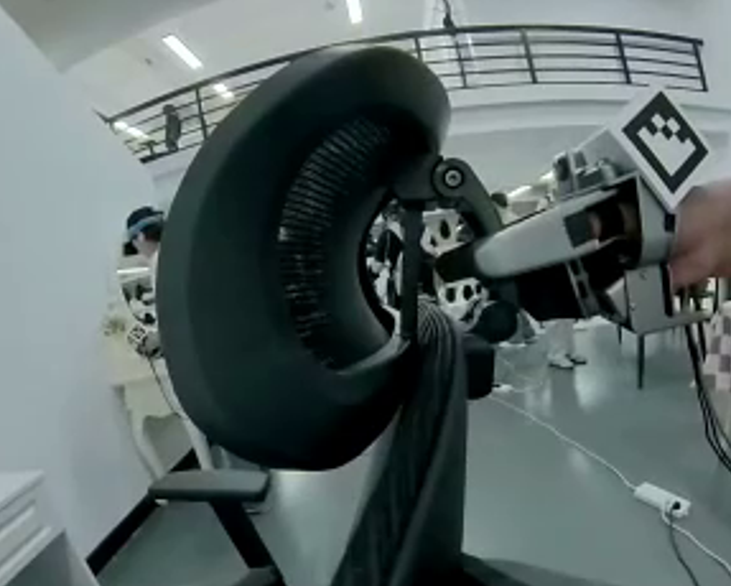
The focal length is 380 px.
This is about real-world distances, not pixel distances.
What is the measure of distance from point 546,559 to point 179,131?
6.22m

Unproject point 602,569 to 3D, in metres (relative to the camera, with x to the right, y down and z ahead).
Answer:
(0.847, 0.925, 0.997)

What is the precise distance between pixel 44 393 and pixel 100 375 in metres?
0.40

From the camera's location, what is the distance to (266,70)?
488.2 cm

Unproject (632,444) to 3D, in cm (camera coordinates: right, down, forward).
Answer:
(144.4, 75.5, 170.9)

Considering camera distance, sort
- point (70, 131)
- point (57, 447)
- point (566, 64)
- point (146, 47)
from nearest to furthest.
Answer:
1. point (57, 447)
2. point (70, 131)
3. point (566, 64)
4. point (146, 47)

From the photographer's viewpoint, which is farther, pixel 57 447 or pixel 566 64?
pixel 566 64

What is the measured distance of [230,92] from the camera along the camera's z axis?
192.08 inches

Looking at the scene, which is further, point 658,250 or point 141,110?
point 141,110

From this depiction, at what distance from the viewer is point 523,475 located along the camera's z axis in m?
1.68

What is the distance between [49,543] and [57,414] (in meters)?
0.88

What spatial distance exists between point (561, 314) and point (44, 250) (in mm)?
2075

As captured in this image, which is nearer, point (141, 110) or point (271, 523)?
point (271, 523)

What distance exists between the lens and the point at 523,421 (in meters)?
2.25

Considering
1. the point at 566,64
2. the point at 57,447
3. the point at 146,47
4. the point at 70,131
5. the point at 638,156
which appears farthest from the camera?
the point at 146,47

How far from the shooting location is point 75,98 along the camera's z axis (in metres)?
1.87

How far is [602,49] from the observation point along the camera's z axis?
13.845ft

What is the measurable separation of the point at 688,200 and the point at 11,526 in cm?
122.2

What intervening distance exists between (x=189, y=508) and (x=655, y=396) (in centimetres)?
303.7

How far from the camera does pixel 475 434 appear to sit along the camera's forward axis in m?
2.21

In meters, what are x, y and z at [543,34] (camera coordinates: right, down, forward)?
(2.193, -3.310, 4.298)

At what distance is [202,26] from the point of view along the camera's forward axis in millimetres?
5956

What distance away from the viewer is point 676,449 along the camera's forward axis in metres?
1.55
